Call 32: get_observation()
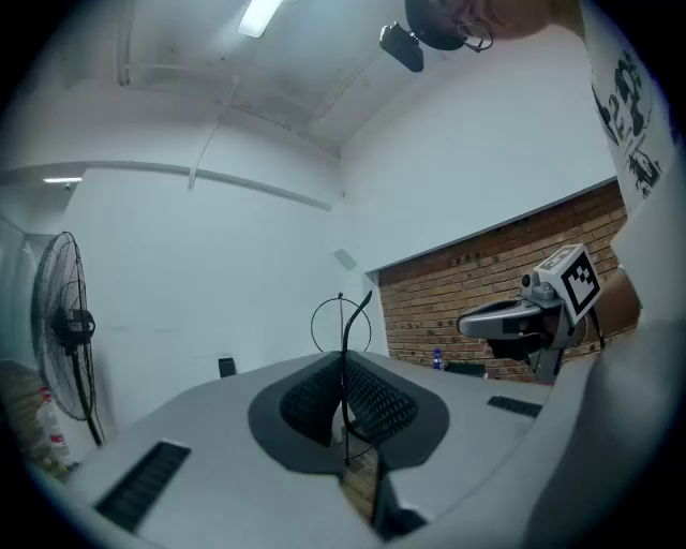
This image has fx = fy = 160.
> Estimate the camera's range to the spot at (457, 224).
39.3 in
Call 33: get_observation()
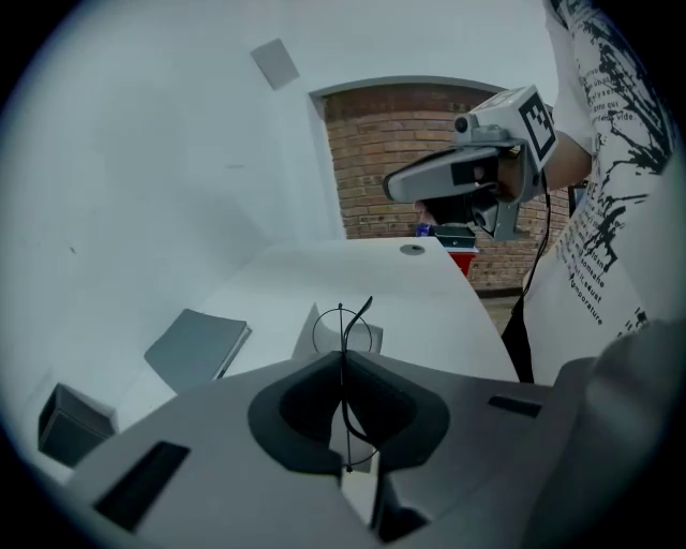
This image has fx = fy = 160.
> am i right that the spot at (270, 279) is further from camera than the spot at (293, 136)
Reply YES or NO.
NO
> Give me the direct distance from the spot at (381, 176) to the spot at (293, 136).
22.0 in
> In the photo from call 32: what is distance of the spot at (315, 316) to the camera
52.2 in
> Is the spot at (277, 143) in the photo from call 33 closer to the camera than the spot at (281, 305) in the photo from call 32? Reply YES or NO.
YES
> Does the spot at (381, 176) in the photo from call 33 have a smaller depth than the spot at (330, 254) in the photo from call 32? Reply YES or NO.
YES
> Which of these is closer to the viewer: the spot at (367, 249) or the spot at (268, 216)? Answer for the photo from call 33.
the spot at (367, 249)
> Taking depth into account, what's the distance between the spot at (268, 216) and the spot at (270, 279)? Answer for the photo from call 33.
14.3 in
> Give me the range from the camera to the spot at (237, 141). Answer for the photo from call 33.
16.3 in
